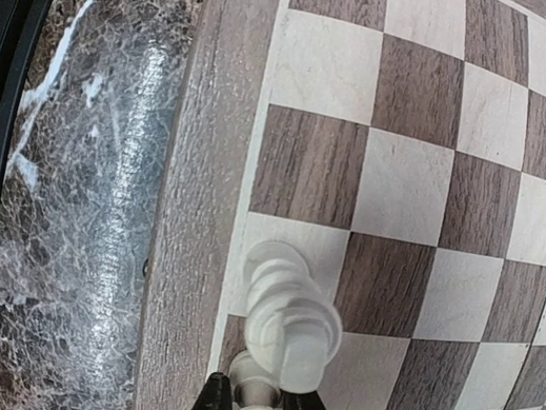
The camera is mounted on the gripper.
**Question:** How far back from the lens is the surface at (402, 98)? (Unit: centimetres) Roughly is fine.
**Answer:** 10 cm or so.

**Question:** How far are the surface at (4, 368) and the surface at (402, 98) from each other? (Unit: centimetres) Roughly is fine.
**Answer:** I get 19 cm.

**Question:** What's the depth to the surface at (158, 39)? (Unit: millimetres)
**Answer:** 117 mm.

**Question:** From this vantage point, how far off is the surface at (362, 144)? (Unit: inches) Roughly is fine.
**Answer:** Depth: 4 in.

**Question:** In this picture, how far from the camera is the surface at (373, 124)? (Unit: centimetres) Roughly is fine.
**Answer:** 10 cm or so.

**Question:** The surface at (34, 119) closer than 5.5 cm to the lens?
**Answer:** no

